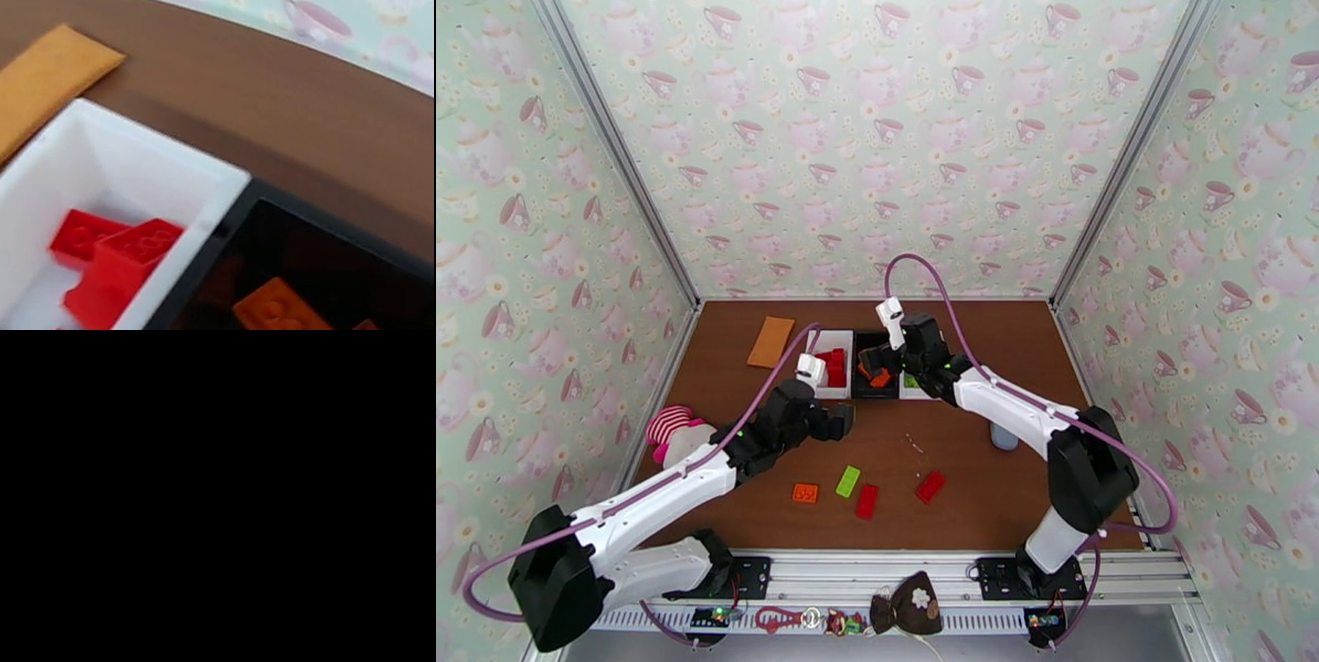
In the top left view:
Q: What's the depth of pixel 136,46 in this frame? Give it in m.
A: 0.452 m
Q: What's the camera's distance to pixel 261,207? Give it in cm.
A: 24.9 cm
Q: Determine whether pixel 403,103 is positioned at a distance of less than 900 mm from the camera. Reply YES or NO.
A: YES
